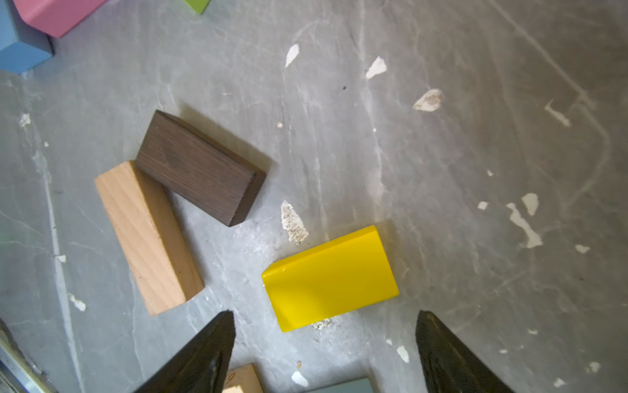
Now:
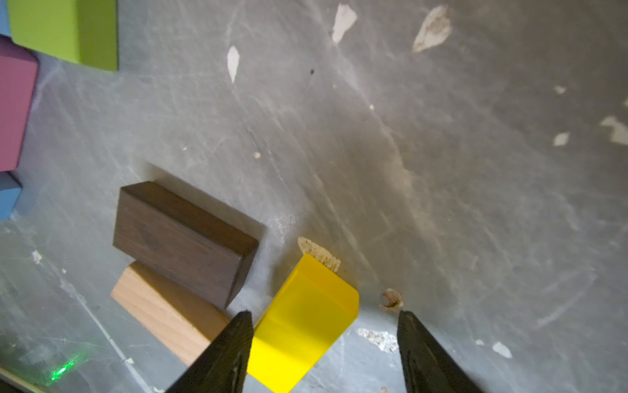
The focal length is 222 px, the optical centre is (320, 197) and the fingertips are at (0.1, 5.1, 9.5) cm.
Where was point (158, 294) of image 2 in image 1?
[143, 197]
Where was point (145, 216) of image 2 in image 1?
[173, 135]
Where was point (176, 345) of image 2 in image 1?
[132, 249]
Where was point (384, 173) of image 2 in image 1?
[366, 179]
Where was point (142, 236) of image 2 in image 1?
[165, 154]
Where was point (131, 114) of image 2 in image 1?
[194, 49]
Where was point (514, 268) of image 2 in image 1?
[430, 287]
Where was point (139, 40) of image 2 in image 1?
[229, 4]
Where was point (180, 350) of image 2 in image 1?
[134, 256]
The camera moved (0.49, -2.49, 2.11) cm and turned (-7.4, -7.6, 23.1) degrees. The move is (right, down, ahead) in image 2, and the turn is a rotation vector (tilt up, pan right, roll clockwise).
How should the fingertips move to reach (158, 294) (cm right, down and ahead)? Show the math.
Same point in image 1: (143, 197)
Lens distortion: small, but non-square pixels can throw off triangulation
Depth ≈ 10.3 cm
Right of the camera ≈ -7.6 cm
Down from the camera ≈ 4.2 cm
Offset = (right, down, depth) − fingertips = (-7.6, 4.2, 10.3) − (0.1, 5.1, 9.5) = (-7.7, -0.9, 0.8) cm
Between the fingers? no
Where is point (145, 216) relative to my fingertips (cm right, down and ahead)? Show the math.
Same point in image 1: (173, 135)
Lens distortion: small, but non-square pixels can throw off triangulation
Depth ≈ 9.2 cm
Right of the camera = (x − centre x) × depth ÷ focal length = (145 − 320) × 9.2 ÷ 222 = -7.3 cm
Down from the camera = (y − centre y) × depth ÷ focal length = (216 − 197) × 9.2 ÷ 222 = 0.8 cm
Offset = (right, down, depth) − fingertips = (-7.3, 0.8, 9.2) − (0.1, 5.1, 9.5) = (-7.4, -4.3, -0.3) cm
Between the fingers? no
